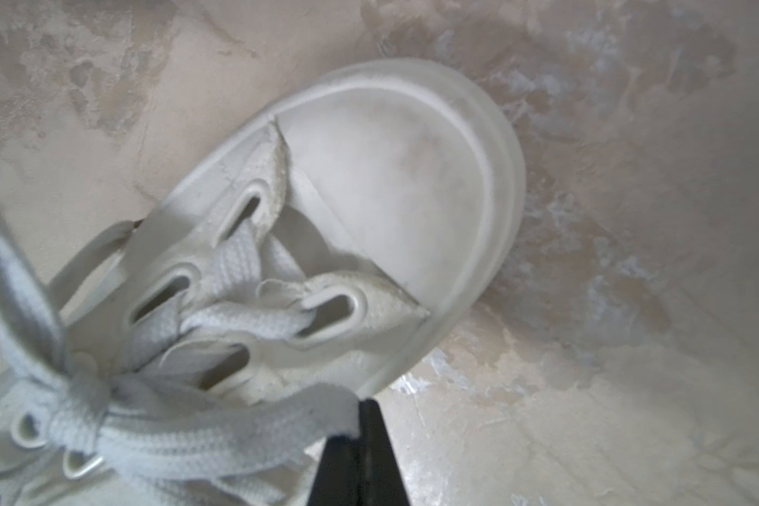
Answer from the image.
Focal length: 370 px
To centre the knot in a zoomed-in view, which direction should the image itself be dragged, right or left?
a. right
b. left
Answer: a
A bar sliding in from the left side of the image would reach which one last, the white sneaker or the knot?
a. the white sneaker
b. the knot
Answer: a
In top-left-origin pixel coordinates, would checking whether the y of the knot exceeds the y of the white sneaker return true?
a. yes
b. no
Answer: a
